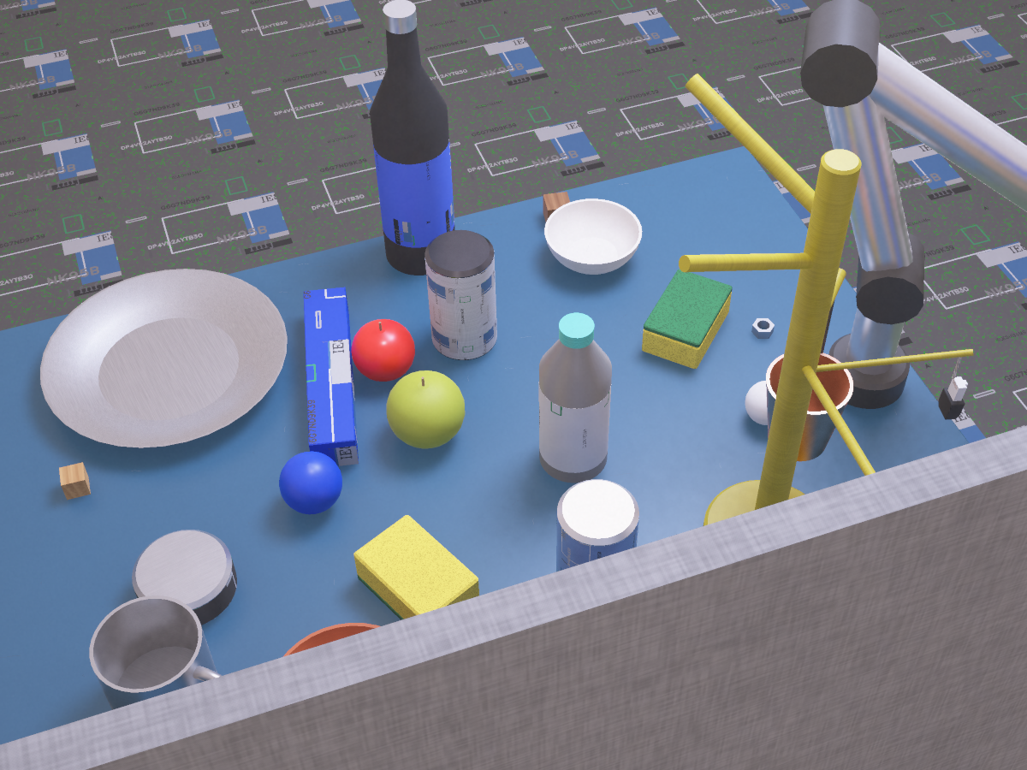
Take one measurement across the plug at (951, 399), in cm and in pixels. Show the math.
True size ≈ 3.2 cm
Opposite edges: (949, 418), (955, 377)
Apparent size = √((955 − 949)² + (418 − 377)²) = 41 px
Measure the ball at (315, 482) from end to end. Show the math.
True size ≈ 5.5 cm
Opposite edges: (279, 482), (341, 482)
Apparent size = 341 − 279 = 62 px
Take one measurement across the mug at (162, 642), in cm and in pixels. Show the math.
True size ≈ 9.0 cm
Opposite edges: (91, 664), (202, 630)
Apparent size = √((202 − 91)² + (664 − 630)²) = 116 px
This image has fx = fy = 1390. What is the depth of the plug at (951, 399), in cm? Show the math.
Depth = focal length × true size ÷ apparent size = 1390 × 3.2 ÷ 41 = 108.5 cm
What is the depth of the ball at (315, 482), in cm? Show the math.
Depth = focal length × true size ÷ apparent size = 1390 × 5.5 ÷ 62 = 123.3 cm
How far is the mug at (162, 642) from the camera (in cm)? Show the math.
Depth = focal length × true size ÷ apparent size = 1390 × 9.0 ÷ 116 = 107.8 cm
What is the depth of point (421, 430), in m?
1.267
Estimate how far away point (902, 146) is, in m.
2.904
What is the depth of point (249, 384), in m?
1.353
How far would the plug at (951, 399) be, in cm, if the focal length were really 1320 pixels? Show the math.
Depth = focal length × true size ÷ apparent size = 1320 × 3.2 ÷ 41 = 103.0 cm
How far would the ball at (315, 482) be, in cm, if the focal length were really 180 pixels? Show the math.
Depth = focal length × true size ÷ apparent size = 180 × 5.5 ÷ 62 = 16.0 cm
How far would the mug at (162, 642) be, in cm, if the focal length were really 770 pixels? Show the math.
Depth = focal length × true size ÷ apparent size = 770 × 9.0 ÷ 116 = 59.7 cm
